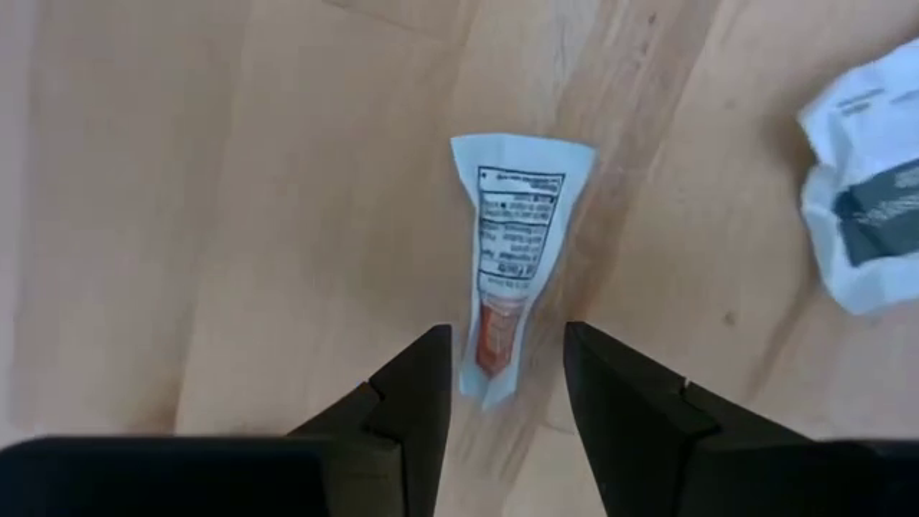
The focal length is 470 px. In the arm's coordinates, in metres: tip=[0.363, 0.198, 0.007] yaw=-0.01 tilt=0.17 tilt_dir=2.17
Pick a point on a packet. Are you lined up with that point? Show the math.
Packet: at (859, 121)
Spot straight below the gripper: (505, 334)
Offset right in the image ≈ 0.069 m
Offset up in the image ≈ 0.050 m
Image right, in the arm's axes = (cos(yaw), sin(yaw)) = (cos(-0.01), sin(-0.01)) = (1.000, -0.010)
Image up, in the arm's axes = (-sin(yaw), cos(yaw)) = (0.010, 1.000)
Move = offset right · image right + offset up · image up = 0.069 · (1.000, -0.010) + 0.050 · (0.010, 1.000) = (0.070, 0.049) m
New position = tip + move = (0.363, 0.198) + (0.070, 0.049) = (0.433, 0.247) m
Distance to move = √(0.070² + 0.049²) = 0.085 m
Lined up (within 0.02 m)? 0.085 ≥ 0.02, so no
